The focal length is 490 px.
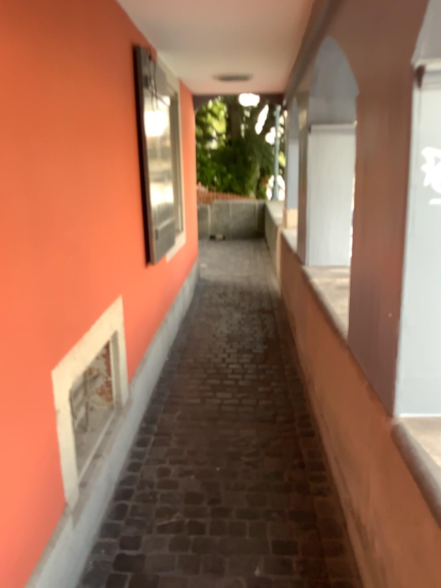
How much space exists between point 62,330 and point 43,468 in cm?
44

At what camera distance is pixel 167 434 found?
2637 millimetres

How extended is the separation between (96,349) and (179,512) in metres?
0.77

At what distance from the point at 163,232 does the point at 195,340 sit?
3.30ft

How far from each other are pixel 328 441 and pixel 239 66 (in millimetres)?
3107

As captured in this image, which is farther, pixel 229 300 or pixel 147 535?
pixel 229 300

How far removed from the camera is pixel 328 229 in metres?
3.33

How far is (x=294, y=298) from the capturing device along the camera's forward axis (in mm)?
3713

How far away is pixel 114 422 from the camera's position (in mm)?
2389

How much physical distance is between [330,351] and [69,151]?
138cm

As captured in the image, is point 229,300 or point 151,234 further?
point 229,300

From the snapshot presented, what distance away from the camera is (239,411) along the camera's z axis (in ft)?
9.38

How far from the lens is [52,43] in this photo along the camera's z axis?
1.59 metres

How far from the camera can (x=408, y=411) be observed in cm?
137

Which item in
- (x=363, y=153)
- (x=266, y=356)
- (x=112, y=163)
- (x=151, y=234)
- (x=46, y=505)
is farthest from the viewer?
(x=266, y=356)

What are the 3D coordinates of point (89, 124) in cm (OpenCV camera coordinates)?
(-53, -68, 197)

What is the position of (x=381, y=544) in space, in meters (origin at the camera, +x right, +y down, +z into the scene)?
(0.47, 0.74, 1.42)

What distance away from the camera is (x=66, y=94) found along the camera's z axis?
1.70 meters

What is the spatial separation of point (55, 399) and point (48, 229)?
1.80 feet

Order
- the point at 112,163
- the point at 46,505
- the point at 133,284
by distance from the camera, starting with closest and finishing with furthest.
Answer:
the point at 46,505
the point at 112,163
the point at 133,284

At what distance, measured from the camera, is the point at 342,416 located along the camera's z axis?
1979 millimetres

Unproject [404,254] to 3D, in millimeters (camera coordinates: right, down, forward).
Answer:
(476, -97, 1262)

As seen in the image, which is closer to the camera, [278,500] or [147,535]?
[147,535]
